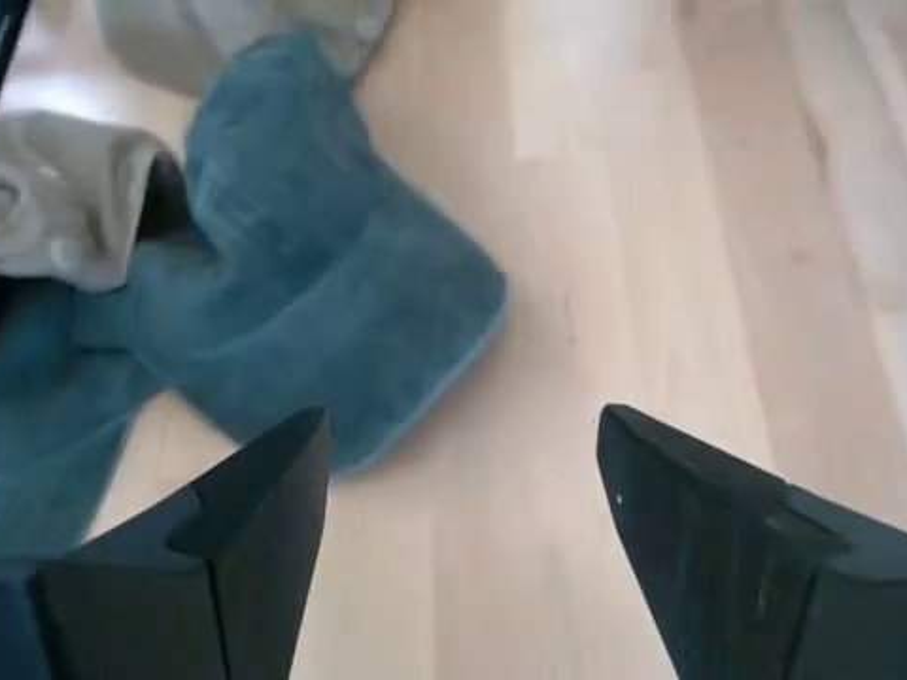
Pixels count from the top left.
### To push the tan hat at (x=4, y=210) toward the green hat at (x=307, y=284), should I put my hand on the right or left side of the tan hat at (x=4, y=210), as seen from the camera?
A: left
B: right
A

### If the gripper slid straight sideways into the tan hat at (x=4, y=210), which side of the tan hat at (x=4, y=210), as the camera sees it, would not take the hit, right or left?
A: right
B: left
B

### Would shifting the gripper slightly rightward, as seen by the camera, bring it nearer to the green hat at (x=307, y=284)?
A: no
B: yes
A

